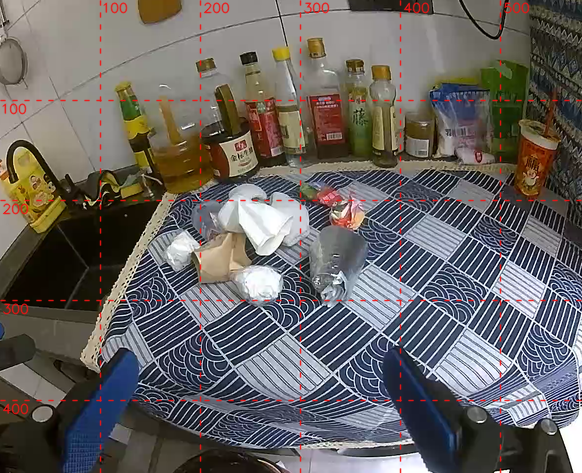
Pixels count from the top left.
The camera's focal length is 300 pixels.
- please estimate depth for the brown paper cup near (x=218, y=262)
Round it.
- That's 38cm.
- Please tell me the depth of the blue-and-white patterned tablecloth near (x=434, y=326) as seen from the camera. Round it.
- The depth is 31cm.
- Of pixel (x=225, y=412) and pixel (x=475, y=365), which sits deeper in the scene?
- The farther one is pixel (x=225, y=412).
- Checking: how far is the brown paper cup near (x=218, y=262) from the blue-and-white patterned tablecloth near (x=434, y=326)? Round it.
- approx 28cm
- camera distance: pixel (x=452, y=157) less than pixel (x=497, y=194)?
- no
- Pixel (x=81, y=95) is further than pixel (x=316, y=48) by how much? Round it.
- About 9cm further away.
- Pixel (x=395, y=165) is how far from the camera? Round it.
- Roughly 57cm from the viewpoint.
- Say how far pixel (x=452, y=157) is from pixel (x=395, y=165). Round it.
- It comes to 15cm.
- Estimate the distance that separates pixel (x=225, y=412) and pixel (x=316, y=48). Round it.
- Estimated: 64cm.
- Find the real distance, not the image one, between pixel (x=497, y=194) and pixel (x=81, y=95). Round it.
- Around 96cm.
